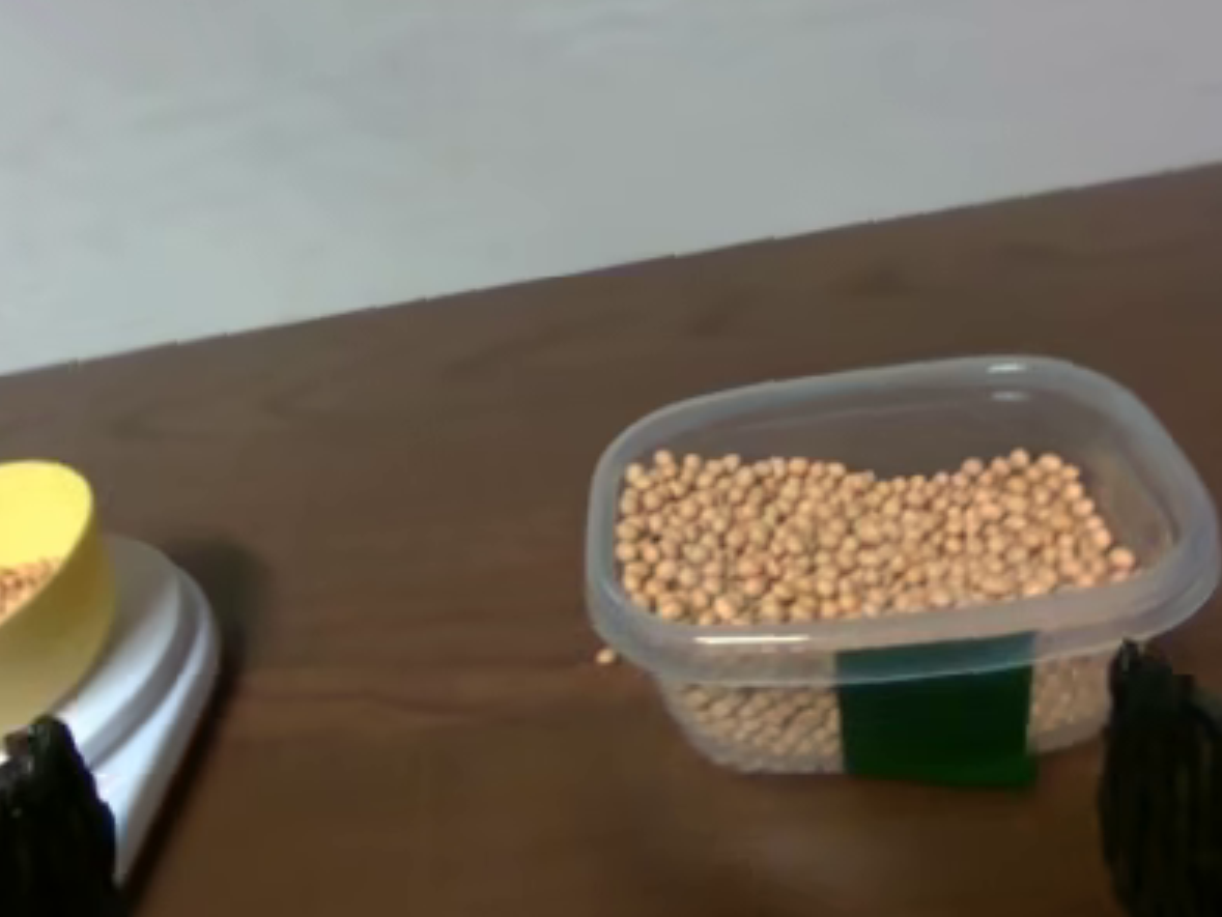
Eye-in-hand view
Verify: width of the tub seen at (903,561) > 9 centimetres?

Yes

For this image, determine the depth of the tub seen at (903,561).

~29.5 centimetres

